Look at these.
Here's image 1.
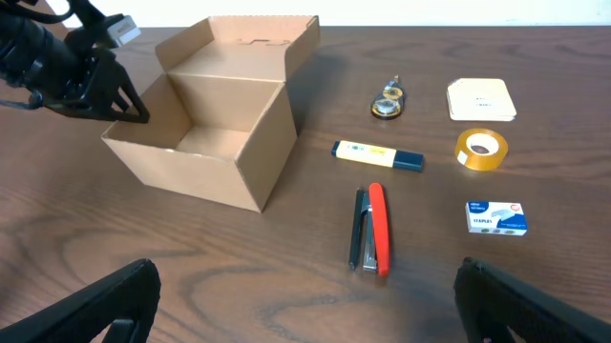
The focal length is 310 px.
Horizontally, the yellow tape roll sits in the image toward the right.
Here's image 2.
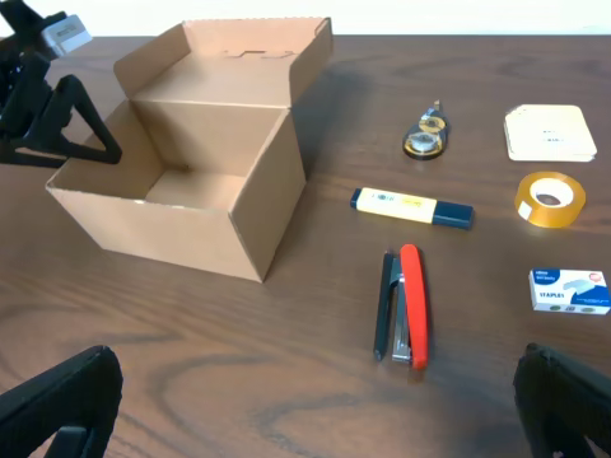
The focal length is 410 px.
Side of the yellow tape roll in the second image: right.
